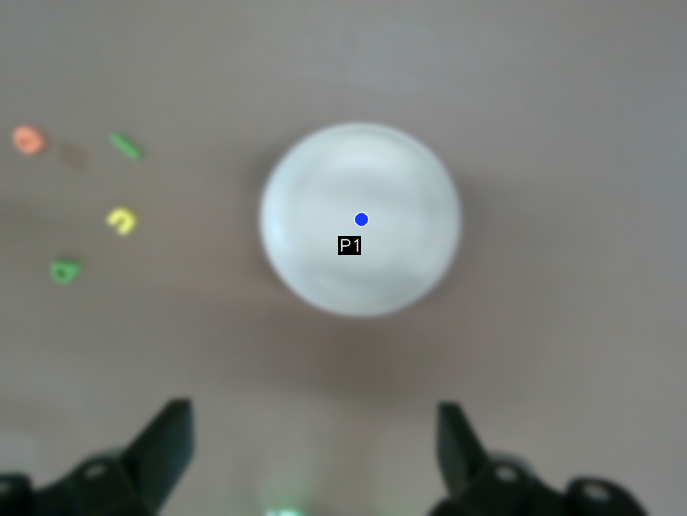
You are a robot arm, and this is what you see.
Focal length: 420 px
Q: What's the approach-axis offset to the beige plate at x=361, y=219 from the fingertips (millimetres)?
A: That'd be 280 mm.
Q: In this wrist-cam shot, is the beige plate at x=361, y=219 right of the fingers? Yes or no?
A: Yes.
